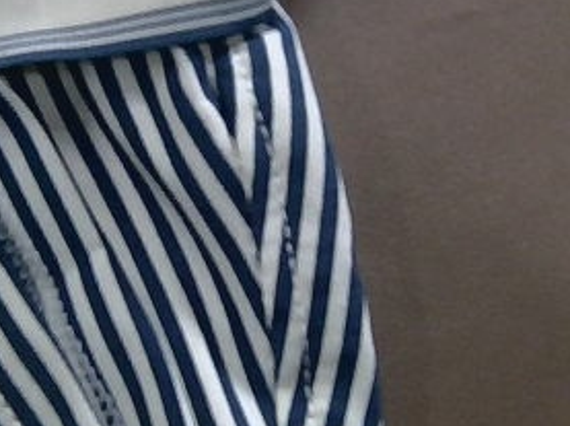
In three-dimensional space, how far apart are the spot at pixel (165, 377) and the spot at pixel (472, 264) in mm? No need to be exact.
Roughly 56 millimetres.
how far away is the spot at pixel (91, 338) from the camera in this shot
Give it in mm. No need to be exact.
Roughly 161 millimetres.
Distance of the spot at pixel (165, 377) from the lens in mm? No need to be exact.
Roughly 157 millimetres.
